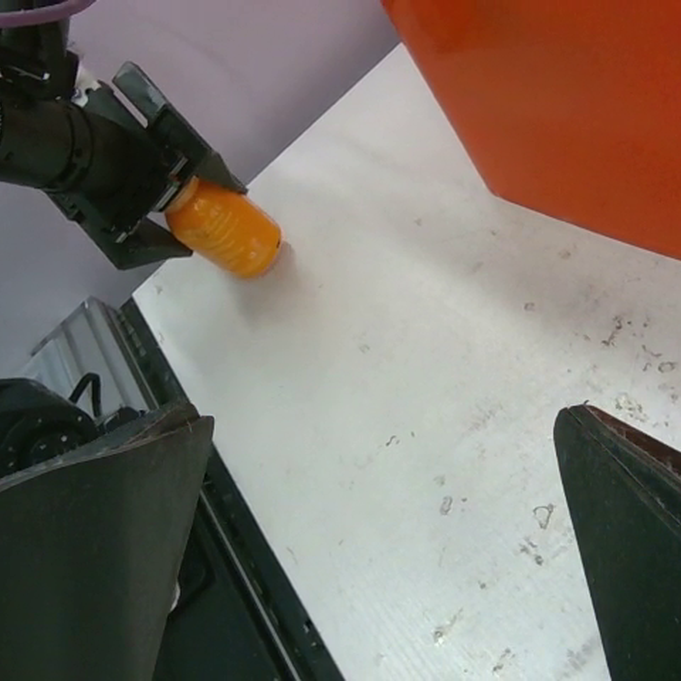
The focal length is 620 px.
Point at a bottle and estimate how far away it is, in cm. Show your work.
Pixel: (219, 223)
Edges: (177, 194), (272, 260)
Size in the image = √((272 - 177)² + (260 - 194)²) = 116 px
Actual size ≈ 9.8 cm
Depth = focal length · actual size / size in the image = 620 · 9.8 / 116 = 52.4 cm
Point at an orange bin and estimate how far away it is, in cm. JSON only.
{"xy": [670, 121], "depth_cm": 29.3}
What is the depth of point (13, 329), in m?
0.65
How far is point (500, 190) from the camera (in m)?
0.47
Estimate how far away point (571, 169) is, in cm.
38.2
